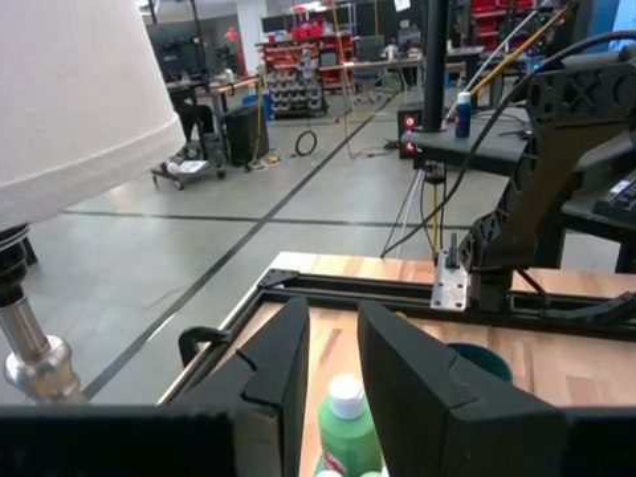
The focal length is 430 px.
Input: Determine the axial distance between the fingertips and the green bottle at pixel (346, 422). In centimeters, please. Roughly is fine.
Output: 16 cm
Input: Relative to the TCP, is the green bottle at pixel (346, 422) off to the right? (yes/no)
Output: yes
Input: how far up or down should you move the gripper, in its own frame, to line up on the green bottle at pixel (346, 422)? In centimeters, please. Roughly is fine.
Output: down by 19 cm
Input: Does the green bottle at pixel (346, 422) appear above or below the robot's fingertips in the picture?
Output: below
